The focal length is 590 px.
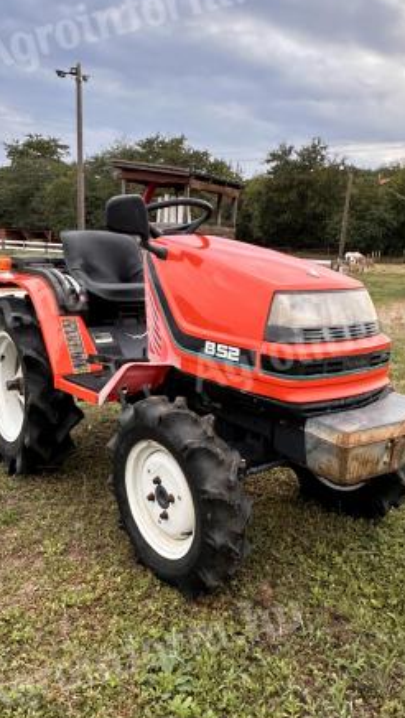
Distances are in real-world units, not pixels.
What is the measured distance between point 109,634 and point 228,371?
3.37ft

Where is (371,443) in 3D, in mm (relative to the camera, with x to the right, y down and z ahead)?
(587, 293, 2091)

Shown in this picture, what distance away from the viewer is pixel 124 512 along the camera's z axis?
8.24 ft

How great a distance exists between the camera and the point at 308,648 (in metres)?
2.12

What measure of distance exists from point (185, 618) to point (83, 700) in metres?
0.48

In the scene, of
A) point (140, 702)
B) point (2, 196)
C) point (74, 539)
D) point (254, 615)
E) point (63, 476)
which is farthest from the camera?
point (2, 196)

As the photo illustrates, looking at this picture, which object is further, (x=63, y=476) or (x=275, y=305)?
(x=63, y=476)

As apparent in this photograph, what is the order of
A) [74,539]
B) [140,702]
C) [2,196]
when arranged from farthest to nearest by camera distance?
[2,196], [74,539], [140,702]

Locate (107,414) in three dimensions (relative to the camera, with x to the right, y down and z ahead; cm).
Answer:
(-71, 41, 444)

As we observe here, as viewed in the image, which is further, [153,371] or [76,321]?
[76,321]

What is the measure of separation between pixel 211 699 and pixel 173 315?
138 centimetres

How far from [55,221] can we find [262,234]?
15.8 metres

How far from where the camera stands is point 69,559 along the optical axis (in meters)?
2.57

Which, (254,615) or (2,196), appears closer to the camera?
(254,615)

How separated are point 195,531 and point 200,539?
42mm

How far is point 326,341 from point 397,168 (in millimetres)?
49682

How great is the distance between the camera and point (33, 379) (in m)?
3.10

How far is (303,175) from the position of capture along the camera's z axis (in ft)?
126

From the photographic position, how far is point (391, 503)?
2775 mm

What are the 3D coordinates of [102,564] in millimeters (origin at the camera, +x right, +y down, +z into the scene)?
(-423, 865, 2537)

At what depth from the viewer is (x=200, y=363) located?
237cm

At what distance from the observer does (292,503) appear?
10.3 feet

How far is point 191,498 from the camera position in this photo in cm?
217
